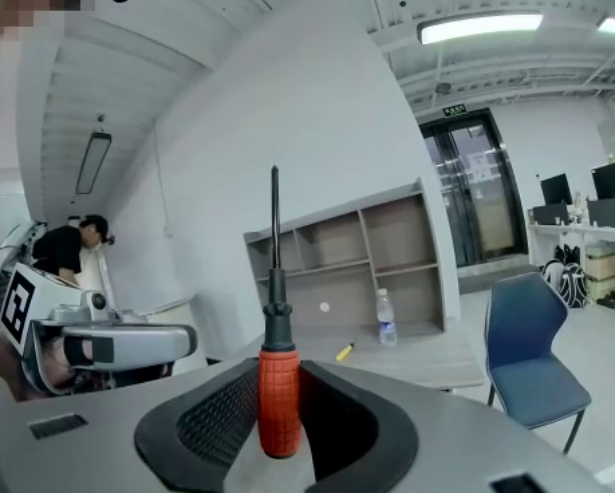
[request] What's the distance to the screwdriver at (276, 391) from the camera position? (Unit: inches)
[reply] 3.6 inches
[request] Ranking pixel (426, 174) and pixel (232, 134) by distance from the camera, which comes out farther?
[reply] Pixel (232, 134)
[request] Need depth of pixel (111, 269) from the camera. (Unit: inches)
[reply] 101.7 inches
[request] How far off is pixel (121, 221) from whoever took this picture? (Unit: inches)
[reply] 84.5 inches
